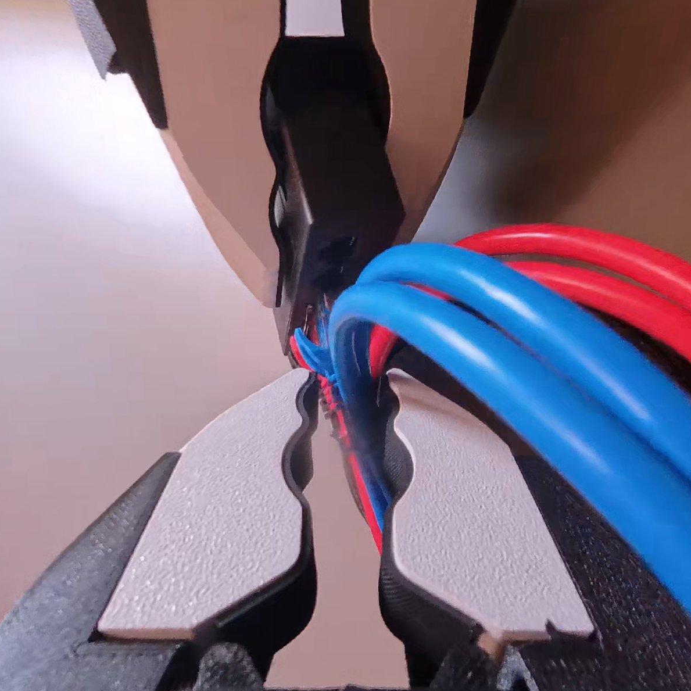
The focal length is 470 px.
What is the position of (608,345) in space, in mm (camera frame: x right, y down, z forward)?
(28, 1, 50)

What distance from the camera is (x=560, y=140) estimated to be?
0.168m

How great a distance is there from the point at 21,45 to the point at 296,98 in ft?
0.909

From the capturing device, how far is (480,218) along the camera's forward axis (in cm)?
17.6

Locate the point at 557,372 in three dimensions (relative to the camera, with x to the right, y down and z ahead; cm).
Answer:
(2.3, 0.4, 5.1)

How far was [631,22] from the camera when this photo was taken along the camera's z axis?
16.3 centimetres

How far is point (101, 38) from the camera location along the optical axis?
0.397ft

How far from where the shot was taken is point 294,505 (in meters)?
0.079

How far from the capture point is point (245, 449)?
0.094m

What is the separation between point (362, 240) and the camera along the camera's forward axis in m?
0.119

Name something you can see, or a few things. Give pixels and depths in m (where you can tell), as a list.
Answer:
- blue cords (547, 370)
- switch (329, 140): 0.117 m

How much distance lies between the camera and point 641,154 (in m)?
0.157
